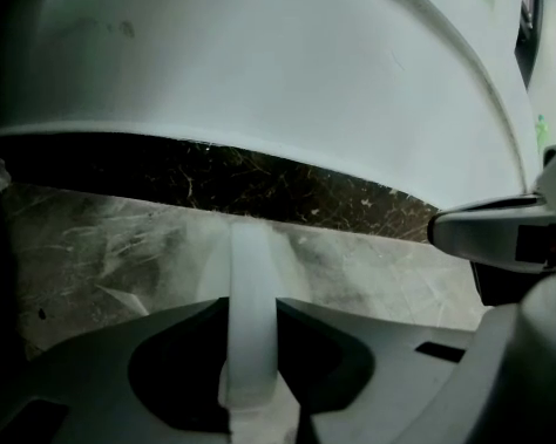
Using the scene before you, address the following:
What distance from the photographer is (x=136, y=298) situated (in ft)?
0.40

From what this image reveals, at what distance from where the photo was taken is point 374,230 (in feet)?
1.02

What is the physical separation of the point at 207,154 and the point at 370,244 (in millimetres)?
292

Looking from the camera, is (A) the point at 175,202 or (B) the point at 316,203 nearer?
(A) the point at 175,202

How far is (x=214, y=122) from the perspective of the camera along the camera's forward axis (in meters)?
0.16

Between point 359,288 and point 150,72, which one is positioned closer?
point 150,72

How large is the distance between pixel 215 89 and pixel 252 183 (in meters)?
0.11

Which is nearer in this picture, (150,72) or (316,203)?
(150,72)

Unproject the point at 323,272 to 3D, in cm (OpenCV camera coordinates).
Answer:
(5.9, 6.4, 22.5)

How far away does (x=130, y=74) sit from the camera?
4.19 inches

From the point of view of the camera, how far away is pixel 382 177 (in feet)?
0.78

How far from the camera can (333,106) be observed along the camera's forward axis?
6.77 inches

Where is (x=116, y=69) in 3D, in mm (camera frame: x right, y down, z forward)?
(-159, -160, 98)

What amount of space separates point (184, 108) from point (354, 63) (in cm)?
18.6

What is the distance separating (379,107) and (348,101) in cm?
4.2

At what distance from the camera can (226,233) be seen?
0.697 feet

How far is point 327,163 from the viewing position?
21.1cm
